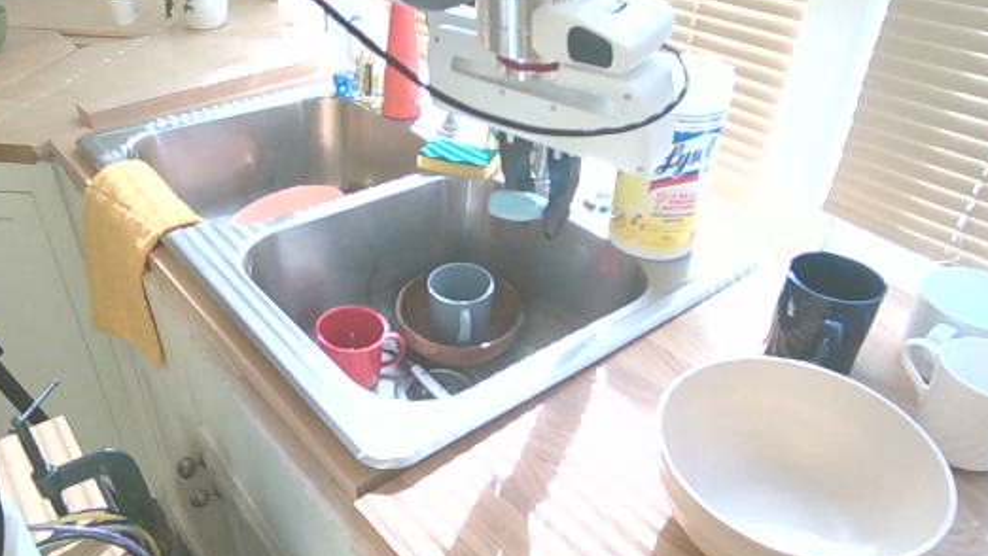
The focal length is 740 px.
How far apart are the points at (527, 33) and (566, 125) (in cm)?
7.9
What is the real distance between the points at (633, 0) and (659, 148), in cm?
9.4
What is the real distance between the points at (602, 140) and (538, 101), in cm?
5.6
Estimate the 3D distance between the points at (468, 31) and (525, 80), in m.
0.055
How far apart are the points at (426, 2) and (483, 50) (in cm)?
13.5
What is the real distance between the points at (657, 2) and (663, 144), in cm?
8.9
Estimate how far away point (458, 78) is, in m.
0.567
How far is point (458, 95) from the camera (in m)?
0.577
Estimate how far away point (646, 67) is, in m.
0.463
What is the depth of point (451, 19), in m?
0.539
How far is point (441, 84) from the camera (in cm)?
58.3
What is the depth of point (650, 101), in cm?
46.4
